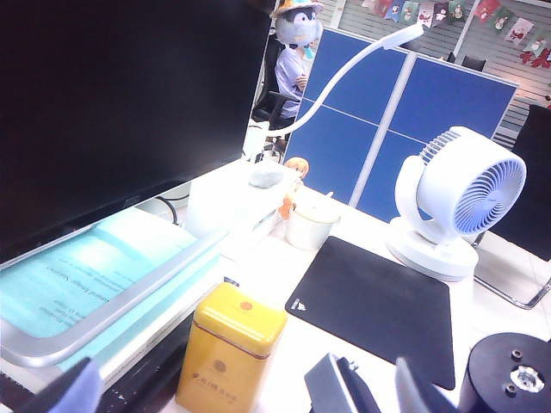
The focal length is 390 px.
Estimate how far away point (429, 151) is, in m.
0.829
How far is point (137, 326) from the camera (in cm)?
39.6
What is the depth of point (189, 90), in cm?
43.8
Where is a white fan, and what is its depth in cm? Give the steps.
Pixel: (463, 180)
Edges: (410, 266), (485, 138)
Apparent span = sqrt((485 - 410)^2 + (266 - 138)^2) = 148 px
True span ≈ 30.3 cm
Depth = focal length * true span / apparent span = 390 * 30.3 / 148 = 79.8 cm
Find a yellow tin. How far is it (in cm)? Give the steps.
Pixel: (236, 330)
Edges: (189, 339), (264, 368)
Apparent span = sqrt((264 - 189)^2 + (368 - 339)^2) = 80 px
True span ≈ 8.1 cm
Depth = focal length * true span / apparent span = 390 * 8.1 / 80 = 39.5 cm
